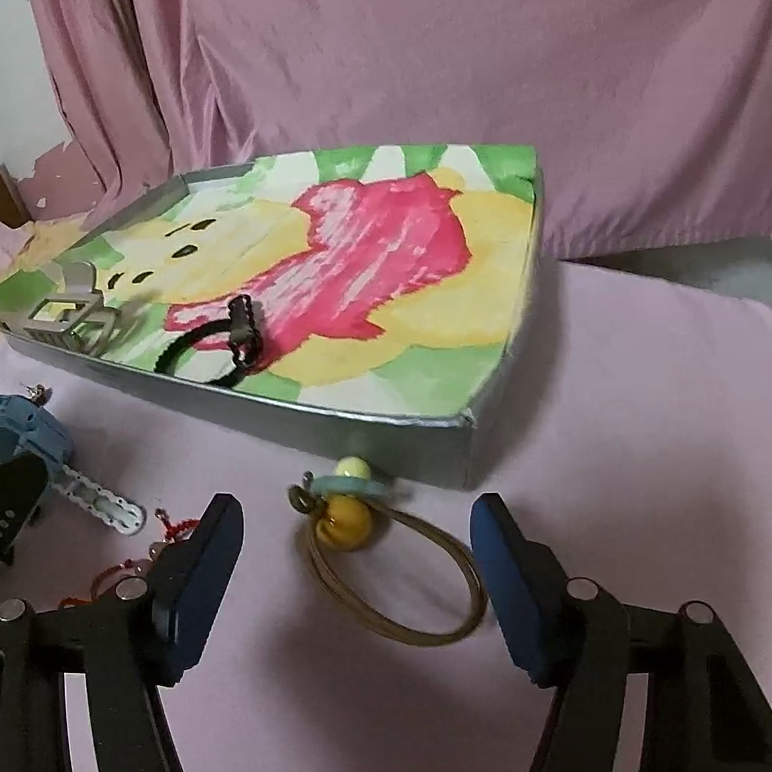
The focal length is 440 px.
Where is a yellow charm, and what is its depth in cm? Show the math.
Pixel: (347, 521)
Opposite edges: (323, 513), (370, 535)
Apparent size = sqrt((370 - 323)^2 + (535 - 513)^2) = 52 px
True size ≈ 1.6 cm
Distance = focal length * true size / apparent size = 440 * 1.6 / 52 = 13.5 cm
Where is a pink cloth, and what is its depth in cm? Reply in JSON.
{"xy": [687, 441], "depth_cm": 13.6}
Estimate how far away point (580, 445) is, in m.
0.15
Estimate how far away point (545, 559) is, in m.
0.08
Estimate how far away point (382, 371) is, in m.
0.18
